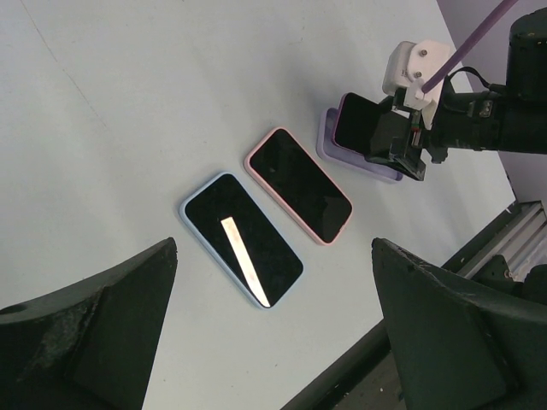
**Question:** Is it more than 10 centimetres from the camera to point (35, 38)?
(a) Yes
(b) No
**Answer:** (a) Yes

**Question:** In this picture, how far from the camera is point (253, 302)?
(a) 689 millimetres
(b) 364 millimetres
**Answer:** (b) 364 millimetres

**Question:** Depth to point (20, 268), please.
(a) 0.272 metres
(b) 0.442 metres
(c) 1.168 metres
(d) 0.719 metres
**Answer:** (a) 0.272 metres

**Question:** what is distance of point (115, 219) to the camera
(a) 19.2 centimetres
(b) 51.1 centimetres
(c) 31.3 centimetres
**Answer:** (c) 31.3 centimetres

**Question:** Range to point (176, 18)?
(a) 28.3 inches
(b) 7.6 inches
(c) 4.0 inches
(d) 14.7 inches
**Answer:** (d) 14.7 inches

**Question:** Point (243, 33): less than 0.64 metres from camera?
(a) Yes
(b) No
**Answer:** (a) Yes

